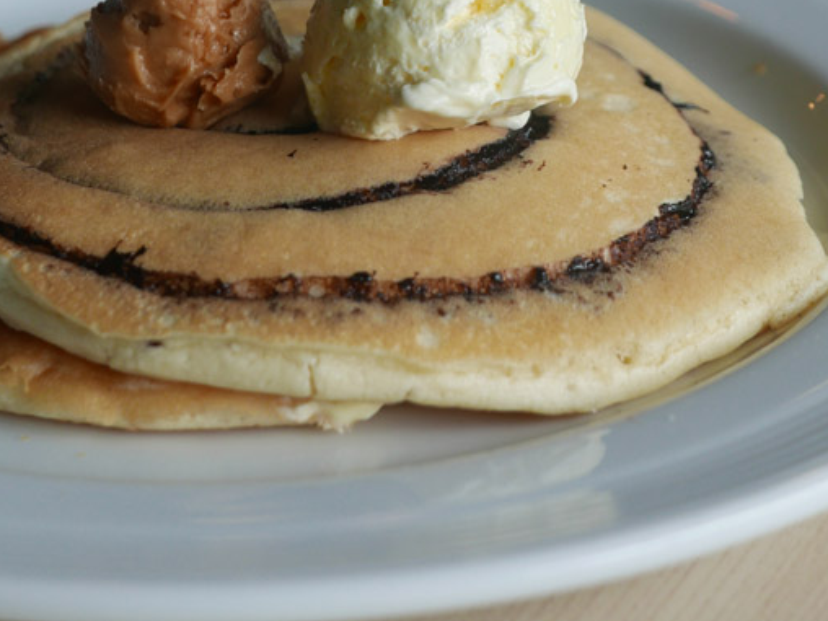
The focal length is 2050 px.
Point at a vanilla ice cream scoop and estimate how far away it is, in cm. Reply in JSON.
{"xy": [442, 31], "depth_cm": 33.2}
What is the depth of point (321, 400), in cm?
30.6
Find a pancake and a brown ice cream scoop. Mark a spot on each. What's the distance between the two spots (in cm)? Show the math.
Pancake: at (364, 230), depth: about 31.8 cm
Brown ice cream scoop: at (181, 41), depth: about 34.0 cm
Gap in the image plane: about 4.4 cm
Depth gap = 34.0 - 31.8 = 2.2 cm
Straight-line distance = sqrt(gap in the image plane^2 + depth gap^2) = sqrt(4.4^2 + 2.2^2) = 4.9 cm
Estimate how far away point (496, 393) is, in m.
0.304
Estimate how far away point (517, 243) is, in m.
0.320
